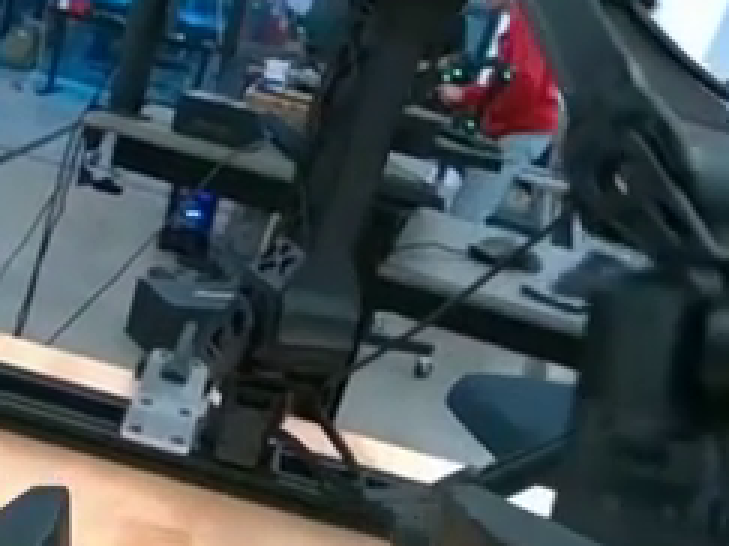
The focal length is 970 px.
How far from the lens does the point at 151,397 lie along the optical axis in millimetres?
721

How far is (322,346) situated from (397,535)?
0.466ft

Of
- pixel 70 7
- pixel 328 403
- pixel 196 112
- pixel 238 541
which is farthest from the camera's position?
pixel 70 7

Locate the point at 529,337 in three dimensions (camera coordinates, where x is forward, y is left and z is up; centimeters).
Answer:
(125.0, -19.4, -8.1)

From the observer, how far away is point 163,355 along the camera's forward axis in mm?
813

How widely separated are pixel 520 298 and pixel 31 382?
745mm

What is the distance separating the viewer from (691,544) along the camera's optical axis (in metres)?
0.376

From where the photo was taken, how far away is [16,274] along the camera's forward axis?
11.546 feet

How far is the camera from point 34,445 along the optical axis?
0.640 m

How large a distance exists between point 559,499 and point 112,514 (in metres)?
0.294

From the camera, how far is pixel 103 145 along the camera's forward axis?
1.290 metres

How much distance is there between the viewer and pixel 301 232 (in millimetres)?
650

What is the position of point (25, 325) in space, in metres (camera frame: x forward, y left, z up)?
(3.058, 1.107, -0.167)

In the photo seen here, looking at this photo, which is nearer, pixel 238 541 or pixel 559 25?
pixel 559 25

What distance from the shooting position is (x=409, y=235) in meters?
1.443

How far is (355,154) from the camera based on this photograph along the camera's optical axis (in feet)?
2.080

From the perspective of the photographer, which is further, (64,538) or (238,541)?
(238,541)

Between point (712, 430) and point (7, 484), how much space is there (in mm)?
400

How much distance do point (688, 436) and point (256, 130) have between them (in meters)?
0.930

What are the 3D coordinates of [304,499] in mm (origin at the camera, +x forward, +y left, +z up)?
(678, 42, -158)

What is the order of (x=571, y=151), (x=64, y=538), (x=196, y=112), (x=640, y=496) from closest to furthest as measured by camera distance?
(x=64, y=538)
(x=640, y=496)
(x=571, y=151)
(x=196, y=112)

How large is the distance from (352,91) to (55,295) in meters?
3.016

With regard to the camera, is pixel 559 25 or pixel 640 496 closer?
pixel 640 496
